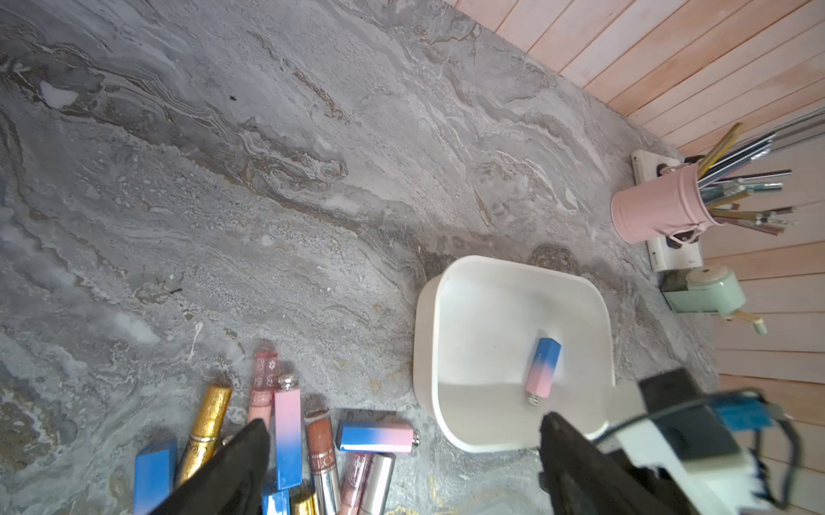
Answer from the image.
Input: In the camera view, which side of the pink-and-blue lipstick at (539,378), right or left, faces toward the gripper?
Output: left
Input: From the camera's viewpoint, should the gold tube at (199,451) be moved right or left to close the sideways gap to the pink-and-blue lipstick?
Output: right
Input: If something struck the gold tube on its left as seen in the photo, would the gold tube move toward the middle or the edge of the frame?
Output: the middle
Input: Sorting items by how far they are from the camera, farthest first, does the gold tube come after the pink-and-blue lipstick?
Output: yes
